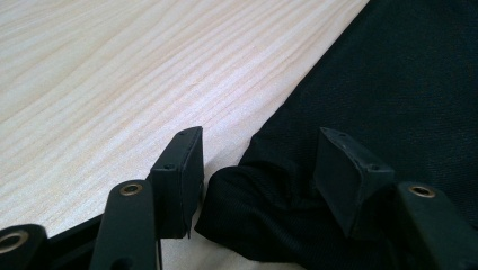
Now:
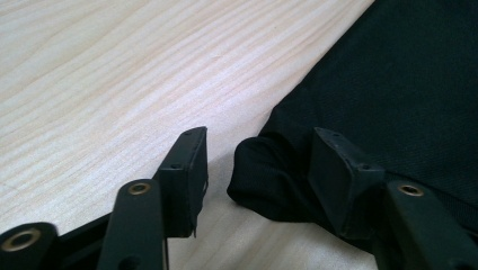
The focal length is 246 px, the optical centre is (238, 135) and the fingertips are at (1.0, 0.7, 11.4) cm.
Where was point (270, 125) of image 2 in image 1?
[250, 154]
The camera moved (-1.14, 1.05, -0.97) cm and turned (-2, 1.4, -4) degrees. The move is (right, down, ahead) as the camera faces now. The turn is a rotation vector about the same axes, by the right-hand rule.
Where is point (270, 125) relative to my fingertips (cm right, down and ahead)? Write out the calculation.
Same point in image 1: (250, 154)
Lens distortion: small
Without the rotation = (250, 154) rotated by (2, -1.4, 4) degrees = (243, 146)
Parallax in x = 243 − 270 = -27 px
Pixels from centre = 243 − 238 = 5 px
Depth = (focal length × move right − pixels from centre × move ahead) ÷ parallax = (246 × (-1.14) − 5 × (-0.97)) ÷ (-27) = (-280.44 − (-4.85)) ÷ (-27) = -275.59 ÷ (-27) = 10.2 cm
Right of the camera = (x − centre x) × depth ÷ focal length = (270 − 238) × 10.2 ÷ 246 = 1.3 cm
Down from the camera = (y − centre y) × depth ÷ focal length = (125 − 135) × 10.2 ÷ 246 = -0.4 cm
Offset = (right, down, depth) − fingertips = (1.3, -0.4, 10.2) − (1.0, 0.7, 11.4) = (0.3, -1.1, -1.2) cm
Between the fingers? maybe
